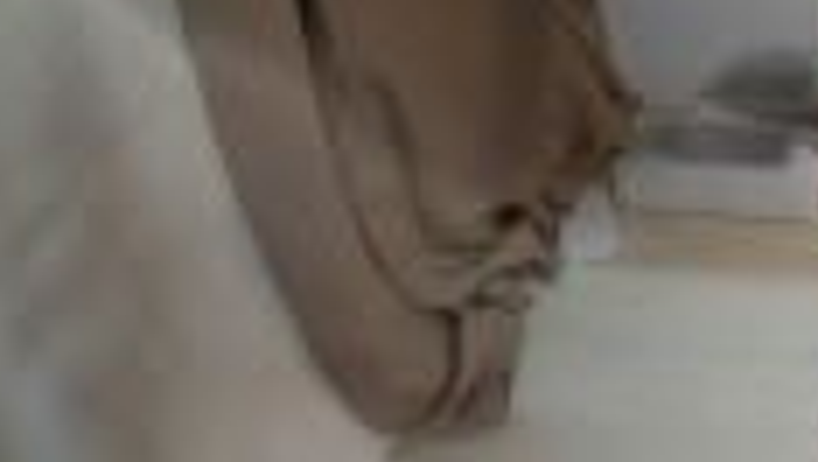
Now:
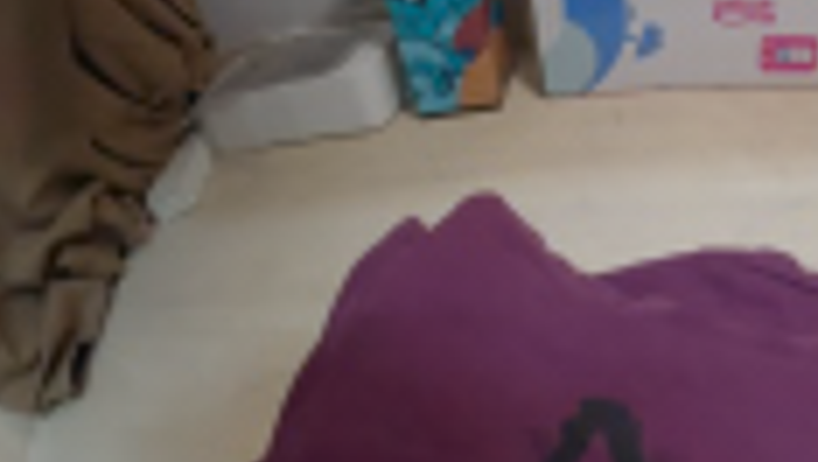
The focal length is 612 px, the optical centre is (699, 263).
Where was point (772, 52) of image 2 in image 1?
out of view
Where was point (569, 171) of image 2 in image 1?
out of view
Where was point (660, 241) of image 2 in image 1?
out of view
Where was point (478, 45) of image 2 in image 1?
out of view
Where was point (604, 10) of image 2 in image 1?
out of view
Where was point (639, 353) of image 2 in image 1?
out of view
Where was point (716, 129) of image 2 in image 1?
out of view
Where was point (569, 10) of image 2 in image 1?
out of view
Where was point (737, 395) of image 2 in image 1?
out of view
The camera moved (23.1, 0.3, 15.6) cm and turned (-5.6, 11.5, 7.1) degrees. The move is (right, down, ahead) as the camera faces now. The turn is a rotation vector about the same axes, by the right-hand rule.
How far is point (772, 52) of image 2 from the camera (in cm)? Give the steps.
In image 1: out of view, so can't triangulate
Depth ≈ 42.7 cm
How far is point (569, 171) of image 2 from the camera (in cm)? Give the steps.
In image 1: out of view, so can't triangulate
Depth ≈ 38.3 cm
